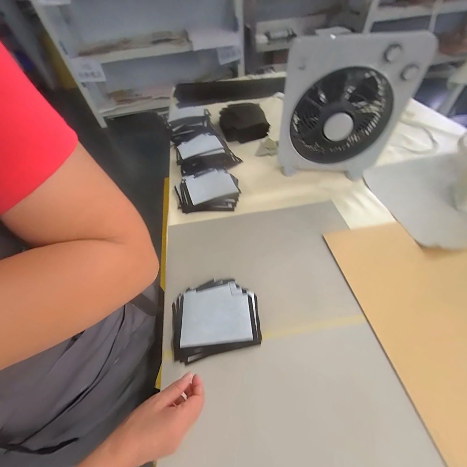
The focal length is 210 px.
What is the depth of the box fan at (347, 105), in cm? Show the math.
Edges: (288, 55), (435, 54)
Real span ≈ 45.1 cm
Apparent span = √((435 - 288)² + (55 - 54)²) = 147 px
Distance from the camera = focal length × real span / apparent span = 210 × 45.1 / 147 = 64.4 cm
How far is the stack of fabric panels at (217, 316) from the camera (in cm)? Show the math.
Edges: (172, 321), (259, 321)
Real span ≈ 20.4 cm
Apparent span = 259 - 172 = 87 px
Distance from the camera = focal length × real span / apparent span = 210 × 20.4 / 87 = 49.2 cm
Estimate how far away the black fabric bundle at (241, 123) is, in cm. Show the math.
Edges: (219, 124), (269, 124)
Real span ≈ 23.5 cm
Apparent span = 269 - 219 = 50 px
Distance from the camera = focal length × real span / apparent span = 210 × 23.5 / 50 = 98.7 cm
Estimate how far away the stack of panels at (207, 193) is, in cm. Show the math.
Edges: (175, 192), (239, 189)
Real span ≈ 22.6 cm
Apparent span = √((239 - 175)² + (192 - 189)²) = 64 px
Distance from the camera = focal length × real span / apparent span = 210 × 22.6 / 64 = 74.2 cm
